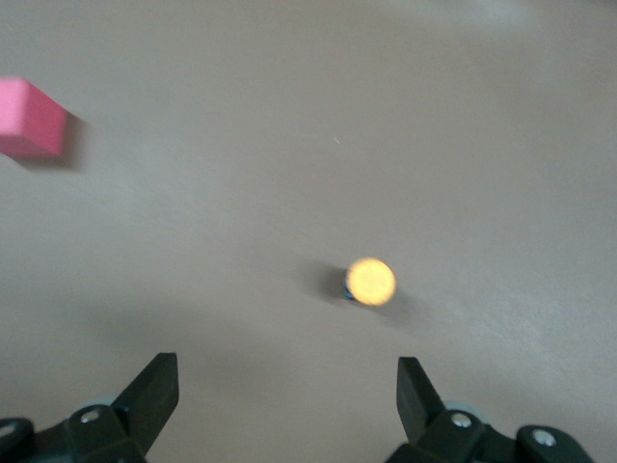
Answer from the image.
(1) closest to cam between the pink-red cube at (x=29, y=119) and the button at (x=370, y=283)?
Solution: The button
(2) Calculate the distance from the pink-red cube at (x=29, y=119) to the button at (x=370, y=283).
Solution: 14.8in
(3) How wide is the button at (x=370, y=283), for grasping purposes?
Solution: 1.7in
